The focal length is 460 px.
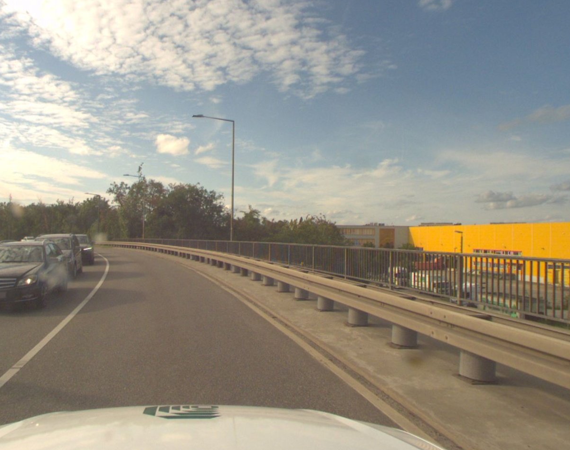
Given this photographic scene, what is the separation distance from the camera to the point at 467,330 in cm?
455

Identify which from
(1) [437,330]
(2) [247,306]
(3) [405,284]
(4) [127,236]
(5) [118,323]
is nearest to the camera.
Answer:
(1) [437,330]

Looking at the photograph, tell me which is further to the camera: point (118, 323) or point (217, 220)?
point (217, 220)

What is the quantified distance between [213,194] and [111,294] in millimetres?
48074

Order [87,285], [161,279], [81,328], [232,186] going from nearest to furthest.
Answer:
[81,328]
[87,285]
[161,279]
[232,186]

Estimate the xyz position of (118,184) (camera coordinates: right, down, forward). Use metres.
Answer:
(-24.91, -6.03, 65.93)

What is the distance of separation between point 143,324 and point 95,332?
2.86 ft

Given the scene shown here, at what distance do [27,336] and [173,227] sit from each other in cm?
5282

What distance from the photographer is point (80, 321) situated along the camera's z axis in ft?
24.7

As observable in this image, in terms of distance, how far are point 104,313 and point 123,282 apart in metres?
6.02

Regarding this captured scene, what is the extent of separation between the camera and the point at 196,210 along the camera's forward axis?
57.1 metres

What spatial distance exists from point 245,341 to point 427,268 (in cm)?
555

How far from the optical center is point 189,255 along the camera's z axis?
2617cm

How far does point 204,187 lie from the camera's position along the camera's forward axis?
59.8 metres

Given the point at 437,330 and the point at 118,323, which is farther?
the point at 118,323

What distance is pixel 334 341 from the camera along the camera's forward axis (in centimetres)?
637

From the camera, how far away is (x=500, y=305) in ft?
28.6

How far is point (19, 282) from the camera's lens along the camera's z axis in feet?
27.7

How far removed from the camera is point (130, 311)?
8.67 m

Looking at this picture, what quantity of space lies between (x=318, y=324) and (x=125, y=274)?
11.3 meters

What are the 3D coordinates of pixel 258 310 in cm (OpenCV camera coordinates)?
(-54, 162, 900)

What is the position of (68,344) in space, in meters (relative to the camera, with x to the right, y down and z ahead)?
(-2.98, 1.64, 5.90)

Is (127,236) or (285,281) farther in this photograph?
(127,236)
